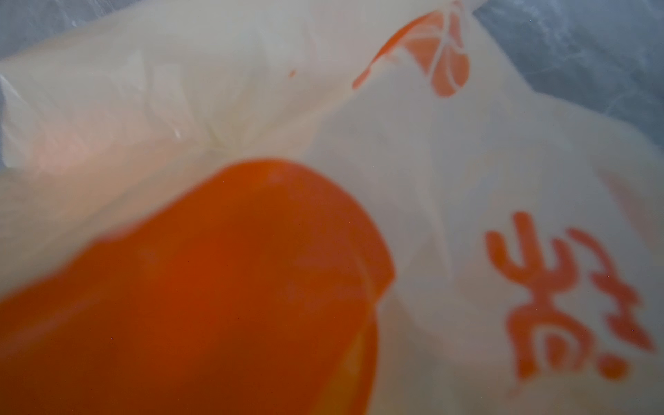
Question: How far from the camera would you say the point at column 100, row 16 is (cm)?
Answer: about 15.0 cm

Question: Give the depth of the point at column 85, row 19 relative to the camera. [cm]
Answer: about 15.3 cm

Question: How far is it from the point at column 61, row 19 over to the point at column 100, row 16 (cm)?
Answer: about 3.5 cm

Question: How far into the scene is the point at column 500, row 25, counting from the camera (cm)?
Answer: about 12.8 cm

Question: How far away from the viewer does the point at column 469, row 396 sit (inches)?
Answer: about 4.5 in

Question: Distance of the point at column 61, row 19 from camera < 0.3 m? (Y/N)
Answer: Y

